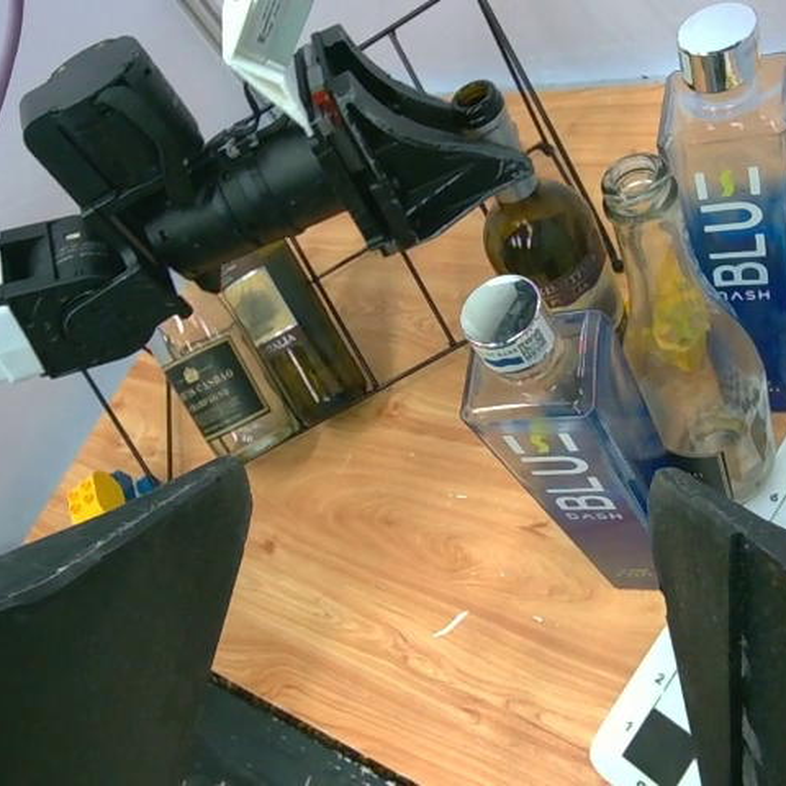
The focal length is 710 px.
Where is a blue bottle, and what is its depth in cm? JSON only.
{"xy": [554, 410], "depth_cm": 28.3}
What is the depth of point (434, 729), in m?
0.513
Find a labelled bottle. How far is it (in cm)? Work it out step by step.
Location: (202, 347)
Endpoints: (177, 396), (253, 350)
Apparent size = √((253 - 177)² + (396 - 350)²) = 89 px
Real size ≈ 7.9 cm
Depth = focal length · real size / apparent size = 710 · 7.9 / 89 = 63.0 cm
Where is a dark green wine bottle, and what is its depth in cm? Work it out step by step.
Location: (269, 295)
Endpoints: (259, 352), (327, 312)
Apparent size = √((327 - 259)² + (352 - 312)²) = 79 px
Real size ≈ 7.0 cm
Depth = focal length · real size / apparent size = 710 · 7.0 / 79 = 62.9 cm
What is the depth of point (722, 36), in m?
0.298
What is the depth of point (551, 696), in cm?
49.2
